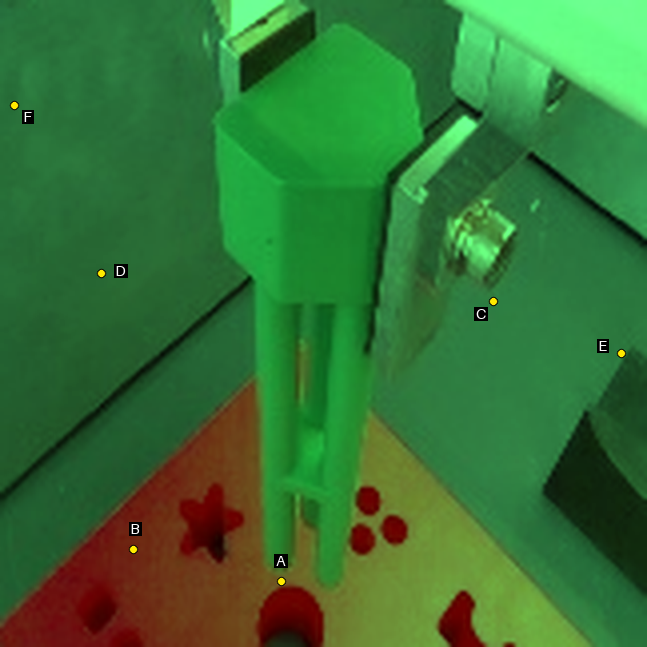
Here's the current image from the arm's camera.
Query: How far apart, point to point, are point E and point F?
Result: roughly 458 mm
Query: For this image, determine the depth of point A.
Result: roughly 337 mm
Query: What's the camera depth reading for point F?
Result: roughly 369 mm
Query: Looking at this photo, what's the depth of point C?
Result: roughly 526 mm
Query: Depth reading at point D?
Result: roughly 429 mm
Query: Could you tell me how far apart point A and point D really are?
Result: roughly 208 mm
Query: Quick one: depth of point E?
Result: roughly 510 mm
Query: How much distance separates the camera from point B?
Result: roughly 338 mm
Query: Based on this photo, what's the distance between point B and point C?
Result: roughly 327 mm
